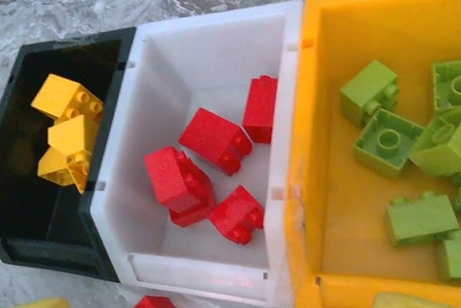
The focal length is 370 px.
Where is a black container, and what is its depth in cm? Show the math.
Position in the image: (27, 231)
Edges: (40, 268), (55, 40)
Span in pixels = sqrt((55 - 40)^2 + (268 - 40)^2) = 228 px
Real span: about 18.2 cm
Depth = focal length * real span / span in pixels = 370 * 18.2 / 228 = 29.5 cm
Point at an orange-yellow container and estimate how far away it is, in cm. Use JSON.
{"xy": [302, 183], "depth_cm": 18.3}
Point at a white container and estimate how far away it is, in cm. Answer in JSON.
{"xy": [198, 273], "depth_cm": 22.6}
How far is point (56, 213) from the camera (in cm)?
33.7
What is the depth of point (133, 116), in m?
0.250
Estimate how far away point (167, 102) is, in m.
0.290
